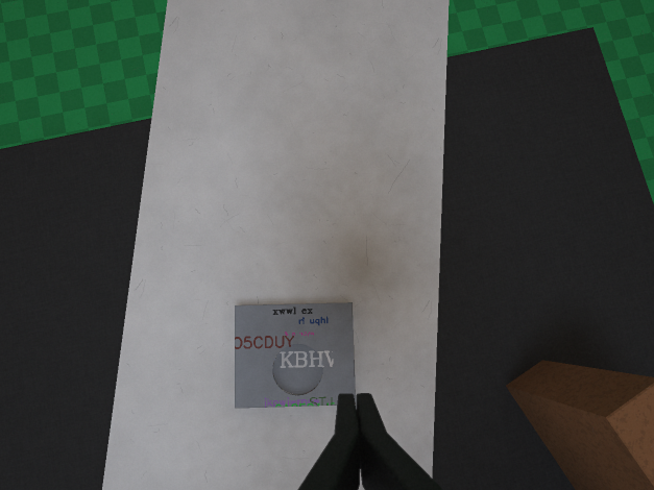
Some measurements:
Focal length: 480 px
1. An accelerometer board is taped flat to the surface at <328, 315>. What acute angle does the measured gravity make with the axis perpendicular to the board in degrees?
0°
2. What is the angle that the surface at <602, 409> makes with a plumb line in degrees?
0°
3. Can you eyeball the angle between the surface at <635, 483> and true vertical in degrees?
0°
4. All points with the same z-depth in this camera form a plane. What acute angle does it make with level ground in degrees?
10°
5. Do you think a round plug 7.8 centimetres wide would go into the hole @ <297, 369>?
Nope
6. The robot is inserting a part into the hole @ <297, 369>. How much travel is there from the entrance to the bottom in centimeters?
0.7 centimetres
